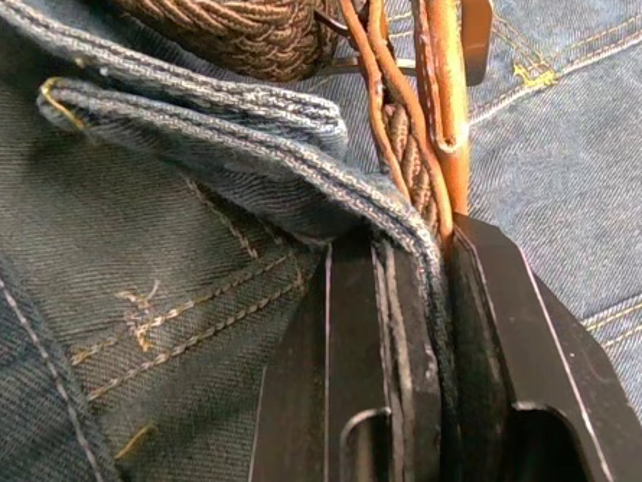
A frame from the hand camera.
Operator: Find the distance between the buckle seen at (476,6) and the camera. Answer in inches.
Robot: It's about 3.5 in away.
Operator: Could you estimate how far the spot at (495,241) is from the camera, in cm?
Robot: Looks like 7.5 cm.
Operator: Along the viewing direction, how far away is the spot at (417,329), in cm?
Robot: 6.5 cm, roughly.
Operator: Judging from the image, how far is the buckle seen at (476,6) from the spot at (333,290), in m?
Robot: Roughly 0.055 m in a straight line.
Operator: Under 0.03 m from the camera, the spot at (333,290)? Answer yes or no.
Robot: No.
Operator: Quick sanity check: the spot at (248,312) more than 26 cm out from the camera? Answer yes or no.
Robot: No.
